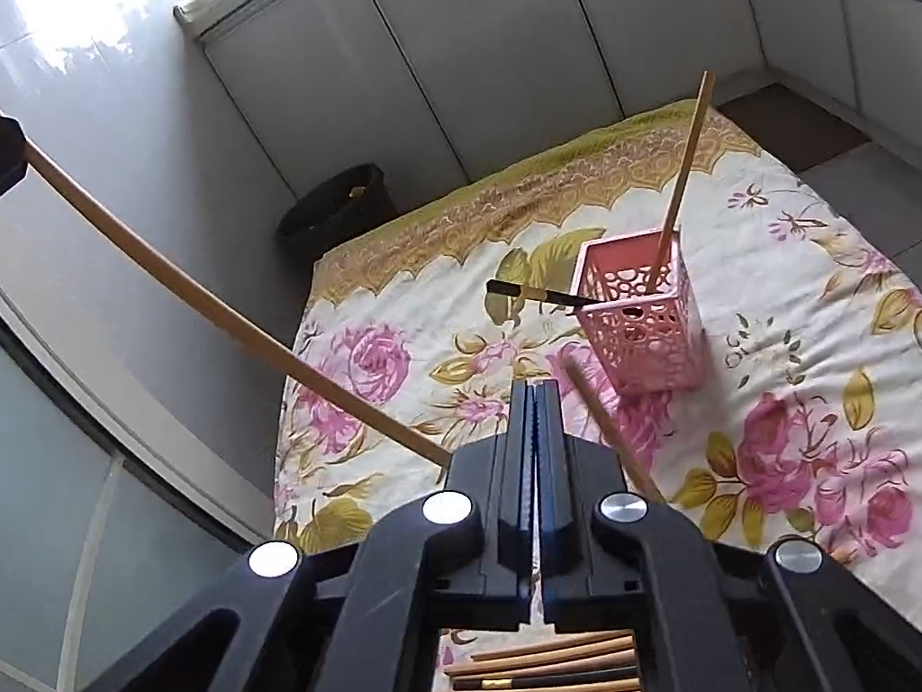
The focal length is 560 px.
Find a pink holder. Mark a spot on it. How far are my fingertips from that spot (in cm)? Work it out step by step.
Where the fingertips would meet: pixel (540, 417), depth ≈ 12.9 cm
Pink holder: pixel (646, 340), depth ≈ 37.2 cm
Forward = object depth - fingertip depth = 37.2 - 12.9 = 24.3 cm
Right of the fingertips ≈ 7.5 cm
Down from the fingertips ≈ 1.5 cm
Straight-line distance = √(forward² + right² + down²) = √(24.3² + 7.5² + 1.5²) = 25.5 cm
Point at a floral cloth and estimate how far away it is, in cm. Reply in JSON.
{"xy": [842, 421], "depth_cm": 32.1}
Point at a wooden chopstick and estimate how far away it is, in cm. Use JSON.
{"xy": [662, 250], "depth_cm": 39.1}
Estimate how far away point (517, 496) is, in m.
0.086
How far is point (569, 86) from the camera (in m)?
1.230
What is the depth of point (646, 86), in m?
1.261
